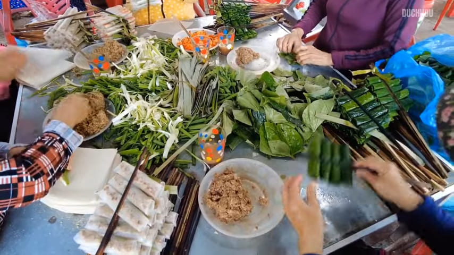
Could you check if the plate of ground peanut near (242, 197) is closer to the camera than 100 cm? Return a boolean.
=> true
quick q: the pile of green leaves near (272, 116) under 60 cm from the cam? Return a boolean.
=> false
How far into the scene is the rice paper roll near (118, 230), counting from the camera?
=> about 64.2 cm
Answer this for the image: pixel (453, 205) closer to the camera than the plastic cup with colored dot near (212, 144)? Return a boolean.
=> false
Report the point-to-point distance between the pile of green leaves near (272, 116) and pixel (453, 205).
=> about 72.2 cm
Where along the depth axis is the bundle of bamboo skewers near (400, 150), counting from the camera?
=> about 90.7 cm
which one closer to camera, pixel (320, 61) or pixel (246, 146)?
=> pixel (246, 146)
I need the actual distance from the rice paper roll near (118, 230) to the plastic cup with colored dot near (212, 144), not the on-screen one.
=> about 32.4 cm
